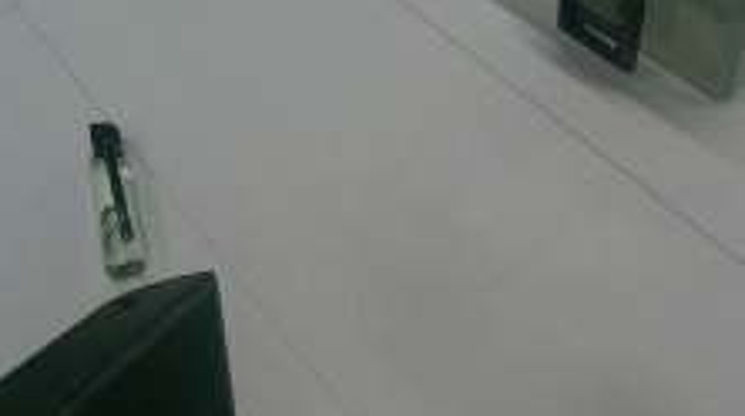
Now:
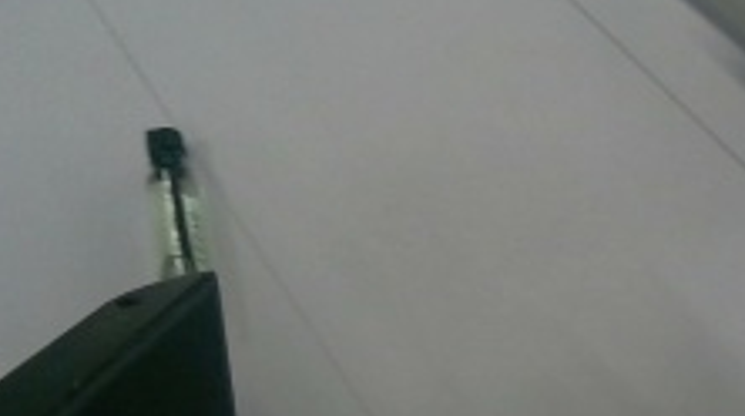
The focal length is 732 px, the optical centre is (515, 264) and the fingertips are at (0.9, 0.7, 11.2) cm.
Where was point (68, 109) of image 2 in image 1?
[31, 125]
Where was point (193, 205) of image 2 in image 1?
[128, 177]
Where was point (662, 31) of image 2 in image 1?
[482, 26]
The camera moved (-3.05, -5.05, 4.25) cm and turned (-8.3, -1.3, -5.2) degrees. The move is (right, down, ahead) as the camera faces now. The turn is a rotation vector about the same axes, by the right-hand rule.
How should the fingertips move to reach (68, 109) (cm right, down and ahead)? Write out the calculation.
Match in image 1: (31, 125)
Lens distortion: small
Without the rotation = (31, 125) rotated by (8.3, 1.3, 5.2) degrees = (54, -30)
Shift in y = -30 - 109 = -139 px
Pixels from centre = -30 - 264 = -294 px
Depth = (focal length · move down - pixels from centre · move ahead) / shift = (732 · (-5.05) - (-294) · 4.25) / (-139) = (-3696.6 - (-1249.5)) / (-139) = -2447.1 / (-139) = 17.6 cm
Right of the camera = (x - centre x) · depth / focal length = (68 - 515) · 17.6 / 732 = -10.7 cm
Down from the camera = (y - centre y) · depth / focal length = (109 - 264) · 17.6 / 732 = -3.7 cm
Offset = (right, down, depth) - fingertips = (-10.7, -3.7, 17.6) - (0.9, 0.7, 11.2) = (-11.6, -4.4, 6.4) cm
Between the fingers? no
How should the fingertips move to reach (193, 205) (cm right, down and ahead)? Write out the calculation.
Match in image 1: (128, 177)
Lens distortion: small
Without the rotation = (128, 177) rotated by (8.3, 1.3, 5.2) degrees = (152, 33)
Shift in y = 33 - 205 = -172 px
Pixels from centre = 33 - 264 = -231 px
Depth = (focal length · move down - pixels from centre · move ahead) / shift = (732 · (-5.05) - (-231) · 4.25) / (-172) = (-3696.6 - (-981.75)) / (-172) = -2714.85 / (-172) = 15.8 cm
Right of the camera = (x - centre x) · depth / focal length = (193 - 515) · 15.8 / 732 = -7.0 cm
Down from the camera = (y - centre y) · depth / focal length = (205 - 264) · 15.8 / 732 = -1.3 cm
Offset = (right, down, depth) - fingertips = (-7.0, -1.3, 15.8) - (0.9, 0.7, 11.2) = (-7.9, -2.0, 4.6) cm
Between the fingers? no
